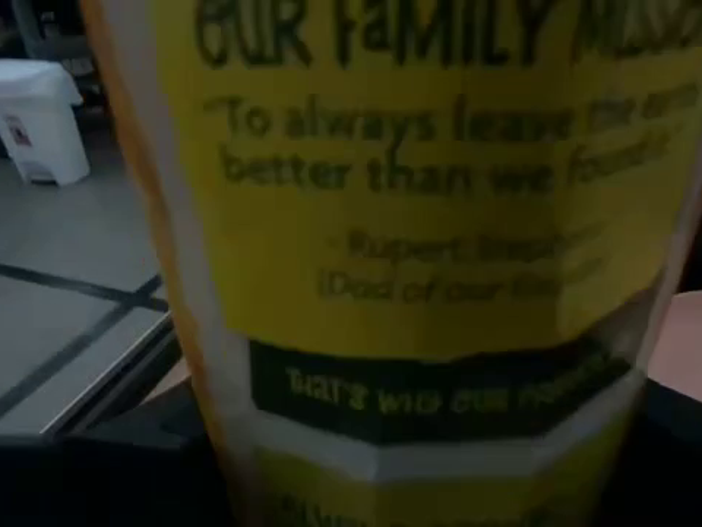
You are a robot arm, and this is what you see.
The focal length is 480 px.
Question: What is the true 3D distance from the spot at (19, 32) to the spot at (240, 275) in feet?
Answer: 12.1

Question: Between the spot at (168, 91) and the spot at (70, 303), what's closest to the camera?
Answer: spot at (168, 91)

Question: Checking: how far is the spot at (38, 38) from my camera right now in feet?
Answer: 9.4

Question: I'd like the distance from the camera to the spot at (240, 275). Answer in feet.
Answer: 0.2

